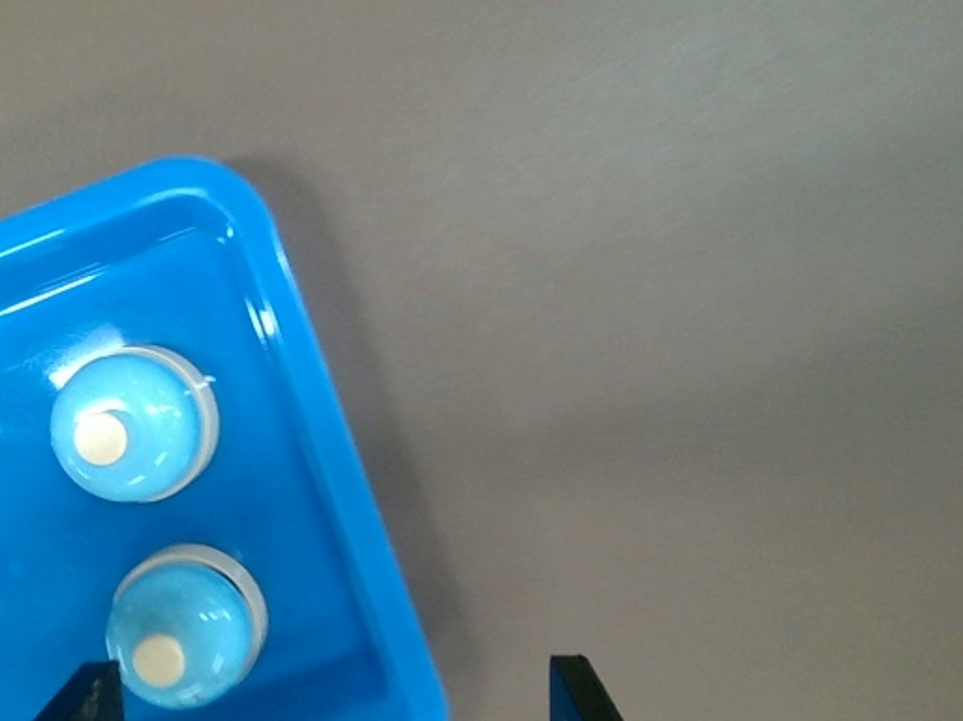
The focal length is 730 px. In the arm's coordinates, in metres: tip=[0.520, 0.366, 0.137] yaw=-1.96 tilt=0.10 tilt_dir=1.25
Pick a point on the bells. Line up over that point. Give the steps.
Bells: at (126, 427)
Going straight down, the gripper lands at: (380, 531)
Gap right in the picture ≈ -0.090 m
Gap up in the picture ≈ 0.041 m
Picture right, in the arm's axes = (cos(yaw), sin(yaw)) = (cos(-1.96), sin(-1.96)) = (-0.379, -0.925)
Picture up, in the arm's axes = (-sin(yaw), cos(yaw)) = (0.925, -0.379)
Move = gap right × picture right + gap up × picture up = -0.090 × (-0.379, -0.925) + 0.041 × (0.925, -0.379) = (0.072, 0.068) m
New position = tip + move = (0.520, 0.366) + (0.072, 0.068) = (0.592, 0.434) m
Distance to move = √(0.072² + 0.068²) = 0.099 m
Already lined up (within 0.02 m)? 0.099 ≥ 0.02, so no
